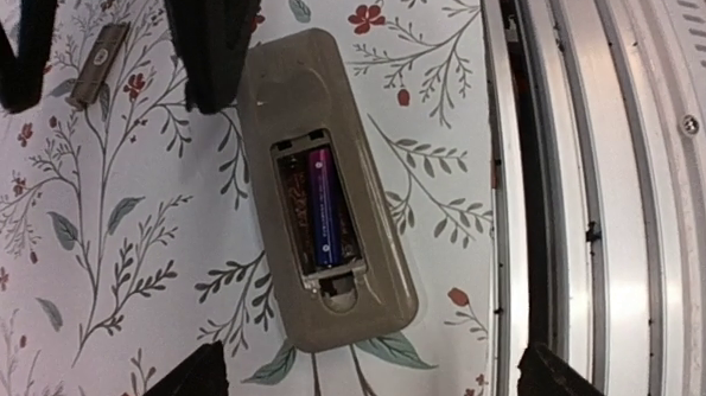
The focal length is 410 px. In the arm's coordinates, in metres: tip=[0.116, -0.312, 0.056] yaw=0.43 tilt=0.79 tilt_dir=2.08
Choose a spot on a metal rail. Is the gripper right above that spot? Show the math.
Metal rail: at (589, 122)
Going straight down, the gripper lands at: (384, 347)
Gap right in the picture ≈ 0.093 m
Gap up in the picture ≈ 0.090 m
Picture right, in the arm's axes = (cos(yaw), sin(yaw)) = (cos(0.43), sin(0.43)) = (0.909, 0.417)
Picture up, in the arm's axes = (-sin(yaw), cos(yaw)) = (-0.417, 0.909)
Move = gap right × picture right + gap up × picture up = 0.093 × (0.909, 0.417) + 0.090 × (-0.417, 0.909) = (0.047, 0.121) m
Goal = tip + move = (0.116, -0.312) + (0.047, 0.121) = (0.163, -0.191) m
Distance to move = √(0.047² + 0.121²) = 0.130 m
Lined up (within 0.02 m)? 0.130 ≥ 0.02, so no
